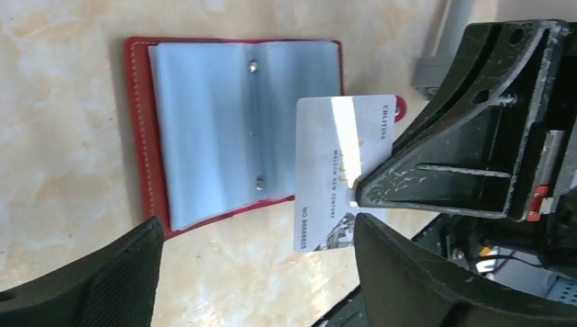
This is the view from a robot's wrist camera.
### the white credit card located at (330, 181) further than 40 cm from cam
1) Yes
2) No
2)

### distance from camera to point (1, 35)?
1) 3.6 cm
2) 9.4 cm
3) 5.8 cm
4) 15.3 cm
4)

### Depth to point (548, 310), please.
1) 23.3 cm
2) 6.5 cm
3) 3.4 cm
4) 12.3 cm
2)

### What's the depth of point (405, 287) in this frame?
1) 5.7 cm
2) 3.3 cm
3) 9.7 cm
3)

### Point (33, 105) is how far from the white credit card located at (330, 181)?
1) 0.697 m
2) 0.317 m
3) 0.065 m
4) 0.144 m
4)

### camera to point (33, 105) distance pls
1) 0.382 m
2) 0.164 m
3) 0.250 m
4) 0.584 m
2)

